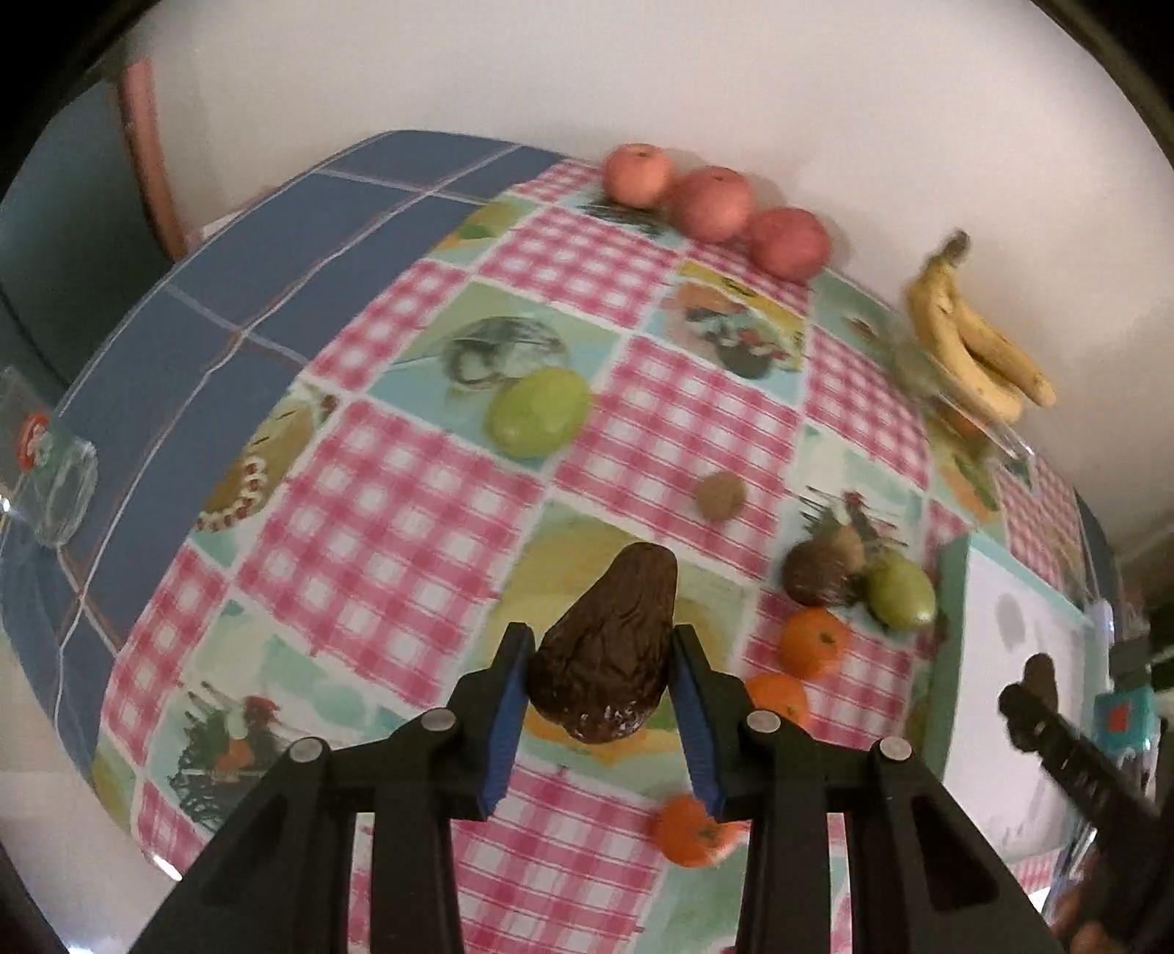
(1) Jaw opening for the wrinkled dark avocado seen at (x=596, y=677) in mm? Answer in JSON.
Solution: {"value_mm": 29}
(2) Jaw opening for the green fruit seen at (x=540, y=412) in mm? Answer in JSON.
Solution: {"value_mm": 51}
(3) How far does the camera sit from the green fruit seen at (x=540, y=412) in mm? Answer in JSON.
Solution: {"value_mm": 197}
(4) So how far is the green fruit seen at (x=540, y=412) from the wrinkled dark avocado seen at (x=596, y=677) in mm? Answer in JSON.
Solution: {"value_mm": 134}
